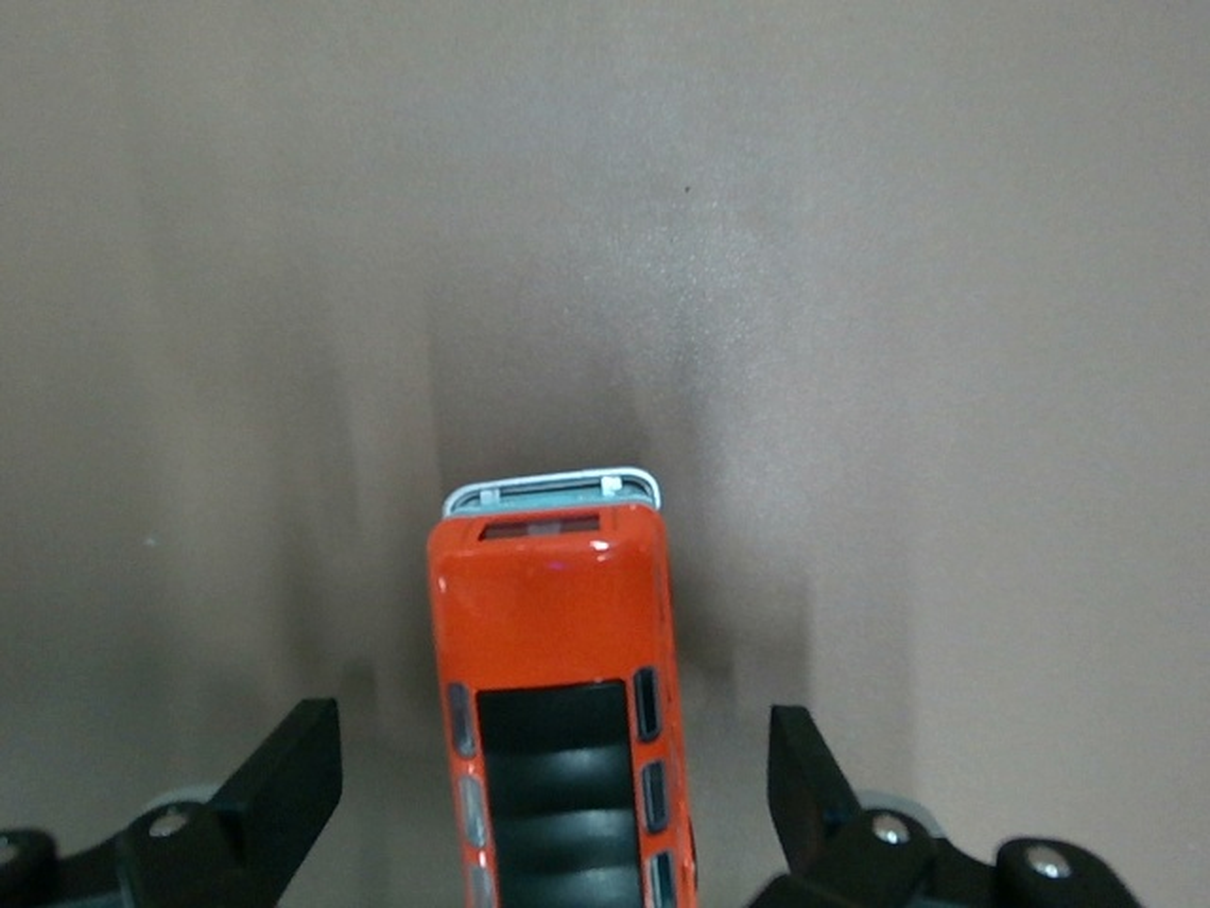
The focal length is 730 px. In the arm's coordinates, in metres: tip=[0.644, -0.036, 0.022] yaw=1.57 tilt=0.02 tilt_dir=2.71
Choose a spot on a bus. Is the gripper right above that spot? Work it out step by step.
Bus: at (562, 710)
Spot straight below the gripper: (561, 723)
Gap right in the image ≈ 0.001 m
Gap up in the image ≈ 0.015 m
Image right, in the arm's axes = (cos(yaw), sin(yaw)) = (cos(1.57), sin(1.57)) = (0.001, 1.000)
Image up, in the arm's axes = (-sin(yaw), cos(yaw)) = (-1.000, 0.001)
Move = gap right · image right + gap up · image up = 0.001 · (0.001, 1.000) + 0.015 · (-1.000, 0.001) = (-0.015, 0.001) m
Goal = tip + move = (0.644, -0.036) + (-0.015, 0.001) = (0.629, -0.035) m
Length of the move = √((-0.015)² + 0.001²) = 0.015 m
Lined up (within 0.02 m)? 0.015 < 0.02, so yes
